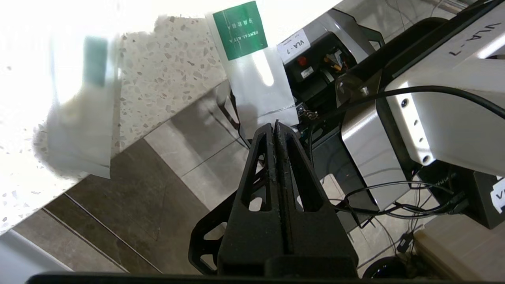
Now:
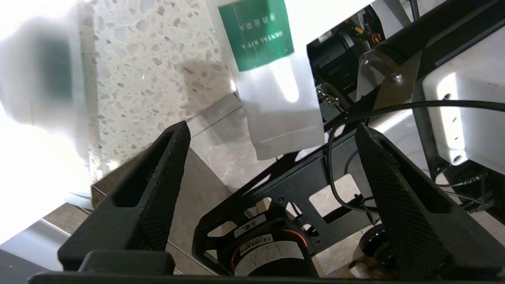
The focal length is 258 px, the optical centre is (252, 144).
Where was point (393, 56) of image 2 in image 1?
[360, 76]
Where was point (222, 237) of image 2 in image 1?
[216, 241]
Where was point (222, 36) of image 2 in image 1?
[215, 35]
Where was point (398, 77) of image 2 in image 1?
[364, 89]
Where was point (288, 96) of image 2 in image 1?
[266, 80]
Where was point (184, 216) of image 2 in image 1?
[178, 249]
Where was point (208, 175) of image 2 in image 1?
[202, 211]
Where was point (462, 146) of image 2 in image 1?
[427, 146]
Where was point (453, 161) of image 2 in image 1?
[423, 162]
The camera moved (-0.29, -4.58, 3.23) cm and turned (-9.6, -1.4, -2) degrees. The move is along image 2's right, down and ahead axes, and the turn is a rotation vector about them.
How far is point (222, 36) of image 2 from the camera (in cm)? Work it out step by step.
In image 1: (215, 35)
Lens distortion: small
Without the rotation = (215, 35) rotated by (9.6, 1.4, 2) degrees = (223, -21)
Parallax in y = -21 - 36 = -57 px
Pixels from centre = -21 - 144 = -165 px
Depth = (focal length · move down - pixels from centre · move ahead) / parallax = (258 · (-4.58) - (-165) · 3.23) / (-57) = (-1181.64 - (-532.95)) / (-57) = -648.69 / (-57) = 11.4 cm
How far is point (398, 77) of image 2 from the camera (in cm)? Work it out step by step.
In image 1: (364, 89)
Lens distortion: small
Without the rotation = (364, 89) rotated by (9.6, 1.4, 2) degrees = (380, 45)
Parallax in y = 45 - 77 = -32 px
Pixels from centre = 45 - 144 = -99 px
Depth = (focal length · move down - pixels from centre · move ahead) / parallax = (258 · (-4.58) - (-99) · 3.23) / (-32) = (-1181.64 - (-319.77)) / (-32) = -861.87 / (-32) = 26.9 cm
